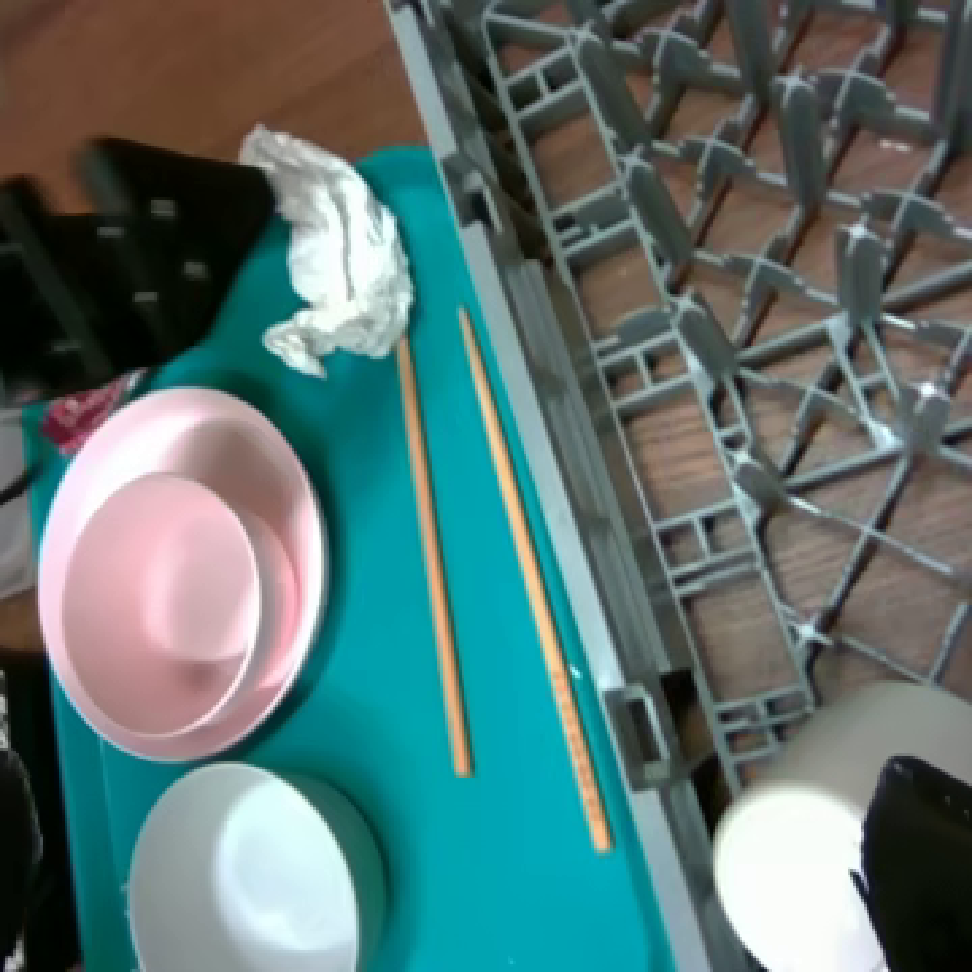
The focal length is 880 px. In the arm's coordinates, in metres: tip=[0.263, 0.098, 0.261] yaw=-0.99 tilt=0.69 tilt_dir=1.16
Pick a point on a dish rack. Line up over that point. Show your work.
Dish rack: pixel (895, 498)
Where the gripper would land: (737, 659)
Offset right in the image ~ 0.057 m
Offset up in the image ~ 0.059 m
Image right, in the arm's axes = (cos(yaw), sin(yaw)) = (cos(-0.99), sin(-0.99)) = (0.549, -0.836)
Image up, in the arm's axes = (-sin(yaw), cos(yaw)) = (0.836, 0.549)
Move = offset right * image right + offset up * image up = 0.057 * (0.549, -0.836) + 0.059 * (0.836, 0.549) = (0.081, -0.015) m
Target = tip + move = (0.263, 0.098) + (0.081, -0.015) = (0.344, 0.083) m
Length of the move = sqrt(0.081**2 + (-0.015)**2) = 0.082 m
Lined up before moving (within 0.02 m)? 0.082 >= 0.02, so no
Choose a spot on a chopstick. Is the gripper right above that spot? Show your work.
Chopstick: pixel (546, 643)
Where the gripper would land: (737, 659)
Offset right in the image ~ -0.076 m
Offset up in the image ~ 0.004 m
Image right, in the arm's axes = (cos(yaw), sin(yaw)) = (cos(-0.99), sin(-0.99)) = (0.549, -0.836)
Image up, in the arm's axes = (-sin(yaw), cos(yaw)) = (0.836, 0.549)
Move = offset right * image right + offset up * image up = -0.076 * (0.549, -0.836) + 0.004 * (0.836, 0.549) = (-0.038, 0.066) m
Target = tip + move = (0.263, 0.098) + (-0.038, 0.066) = (0.225, 0.164) m
Length of the move = sqrt((-0.038)**2 + 0.066**2) = 0.076 m
Lined up (within 0.02 m)? 0.076 >= 0.02, so no
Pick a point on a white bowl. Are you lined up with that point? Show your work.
White bowl: pixel (257, 892)
Where the gripper would land: (737, 659)
Offset right in the image ~ -0.222 m
Offset up in the image ~ -0.116 m
Image right, in the arm's axes = (cos(yaw), sin(yaw)) = (cos(-0.99), sin(-0.99)) = (0.549, -0.836)
Image up, in the arm's axes = (-sin(yaw), cos(yaw)) = (0.836, 0.549)
Move = offset right * image right + offset up * image up = -0.222 * (0.549, -0.836) + (-0.116) * (0.836, 0.549) = (-0.219, 0.122) m
Target = tip + move = (0.263, 0.098) + (-0.219, 0.122) = (0.044, 0.220) m
Length of the move = sqrt((-0.219)**2 + 0.122**2) = 0.251 m
Lined up (within 0.02 m)? 0.251 >= 0.02, so no
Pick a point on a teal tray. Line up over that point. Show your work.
Teal tray: pixel (511, 900)
Where the gripper would land: (737, 659)
Offset right in the image ~ -0.094 m
Offset up in the image ~ -0.101 m
Image right, in the arm's axes = (cos(yaw), sin(yaw)) = (cos(-0.99), sin(-0.99)) = (0.549, -0.836)
Image up, in the arm's axes = (-sin(yaw), cos(yaw)) = (0.836, 0.549)
Move = offset right * image right + offset up * image up = -0.094 * (0.549, -0.836) + (-0.101) * (0.836, 0.549) = (-0.136, 0.023) m
Target = tip + move = (0.263, 0.098) + (-0.136, 0.023) = (0.127, 0.121) m
Length of the move = sqrt((-0.136)**2 + 0.023**2) = 0.138 m
Lined up before moving (within 0.02 m)? 0.138 >= 0.02, so no
